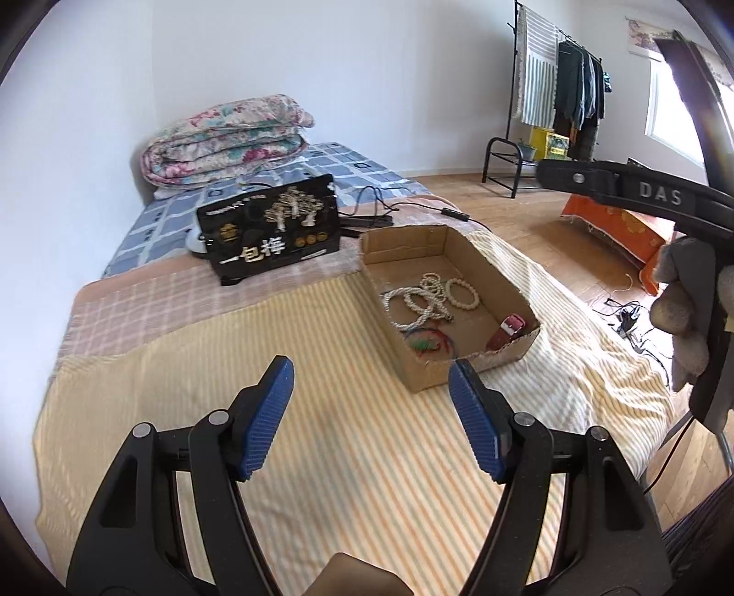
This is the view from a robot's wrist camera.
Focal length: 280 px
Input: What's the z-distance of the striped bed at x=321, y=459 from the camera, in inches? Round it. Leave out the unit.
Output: 9
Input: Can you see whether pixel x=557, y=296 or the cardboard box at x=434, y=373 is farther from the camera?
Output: pixel x=557, y=296
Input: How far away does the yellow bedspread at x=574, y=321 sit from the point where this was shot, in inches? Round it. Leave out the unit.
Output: 14
